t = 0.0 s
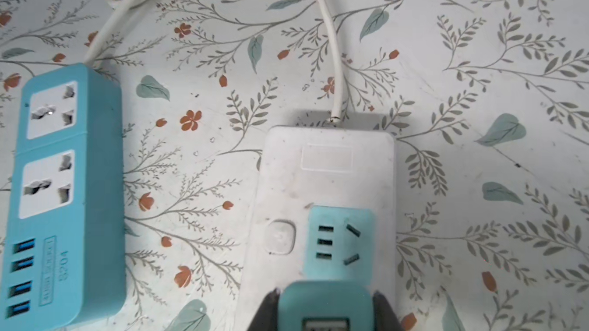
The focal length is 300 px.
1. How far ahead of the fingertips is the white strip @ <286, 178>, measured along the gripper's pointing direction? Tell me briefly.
About 7.9 centimeters along the axis.
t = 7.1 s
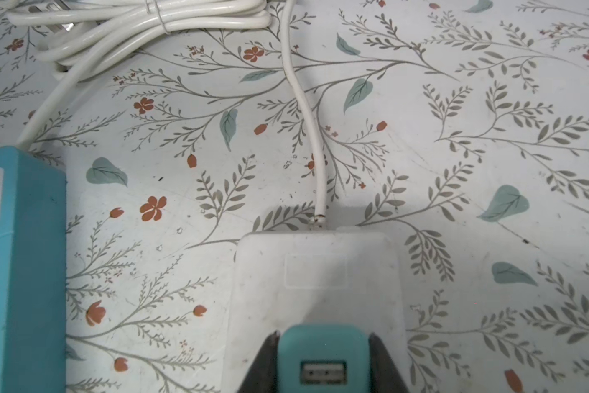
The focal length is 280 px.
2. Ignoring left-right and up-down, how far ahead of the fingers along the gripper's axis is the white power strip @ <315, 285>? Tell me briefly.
Around 3.5 centimeters to go.
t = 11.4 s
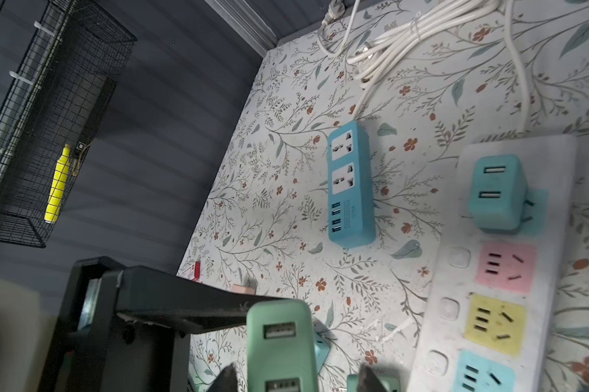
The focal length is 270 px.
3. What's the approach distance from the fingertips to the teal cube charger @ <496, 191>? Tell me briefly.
It's 10.9 centimeters.
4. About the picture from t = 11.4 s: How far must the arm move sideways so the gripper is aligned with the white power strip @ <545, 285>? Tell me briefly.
Best guess: 17.6 centimeters right.
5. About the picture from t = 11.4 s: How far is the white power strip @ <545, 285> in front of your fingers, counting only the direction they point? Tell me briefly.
About 8.5 centimeters along the axis.
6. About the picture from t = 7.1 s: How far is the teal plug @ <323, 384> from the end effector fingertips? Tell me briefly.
That's about 2.0 centimeters.
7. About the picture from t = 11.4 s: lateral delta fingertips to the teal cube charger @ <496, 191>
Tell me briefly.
Around 13.9 centimeters right.
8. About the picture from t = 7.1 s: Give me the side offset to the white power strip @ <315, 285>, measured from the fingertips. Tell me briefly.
Approximately 0.3 centimeters left.
